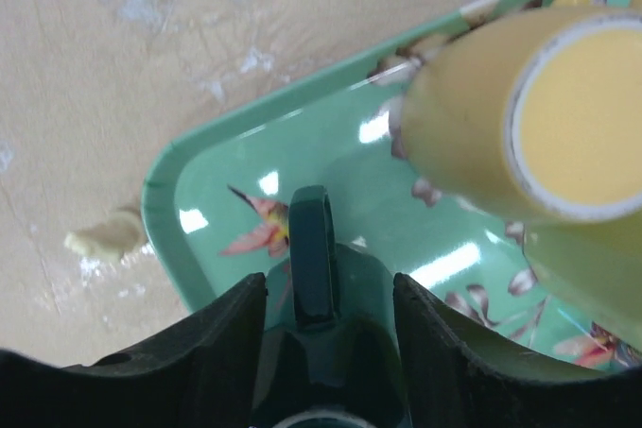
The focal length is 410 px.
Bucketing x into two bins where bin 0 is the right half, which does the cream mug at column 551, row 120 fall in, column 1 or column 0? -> Column 0
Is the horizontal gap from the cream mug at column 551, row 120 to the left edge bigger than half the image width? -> Yes
